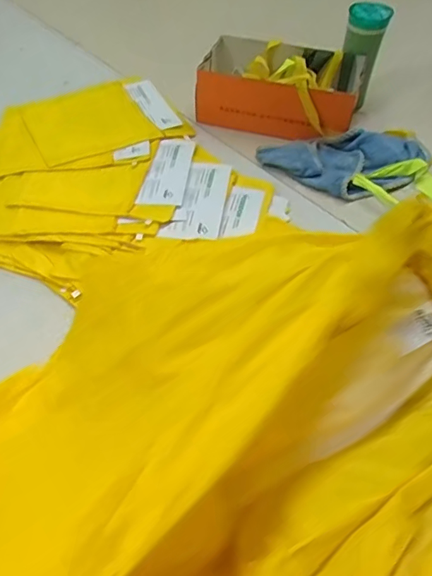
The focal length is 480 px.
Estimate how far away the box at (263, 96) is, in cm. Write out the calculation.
Opposite edges: (196, 76), (356, 103)
True size ≈ 32.1 cm
Apparent size = √((356 − 196)² + (103 − 76)²) = 162 px
Depth = focal length × true size / apparent size = 480 × 32.1 / 162 = 95.1 cm
